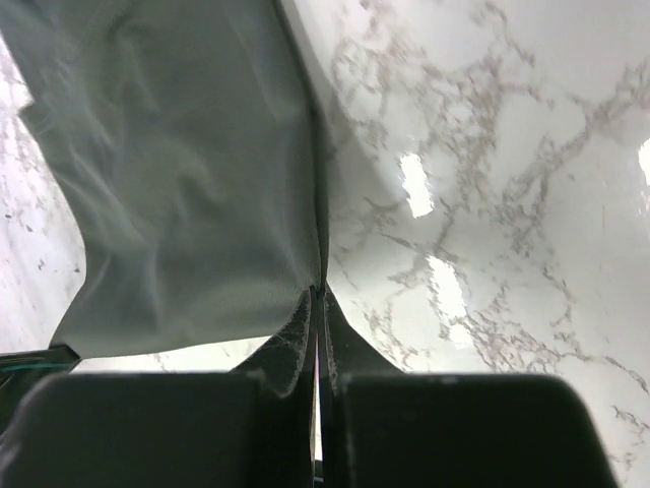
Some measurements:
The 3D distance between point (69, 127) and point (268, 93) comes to eighteen centimetres.
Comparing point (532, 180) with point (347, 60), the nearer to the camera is point (532, 180).
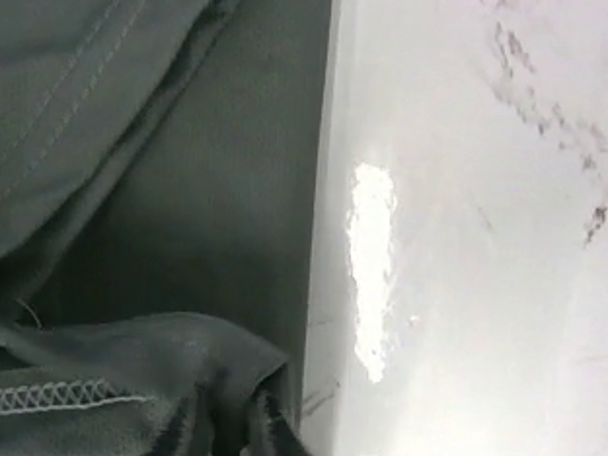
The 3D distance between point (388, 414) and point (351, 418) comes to one centimetre.
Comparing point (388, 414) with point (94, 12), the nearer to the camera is point (94, 12).
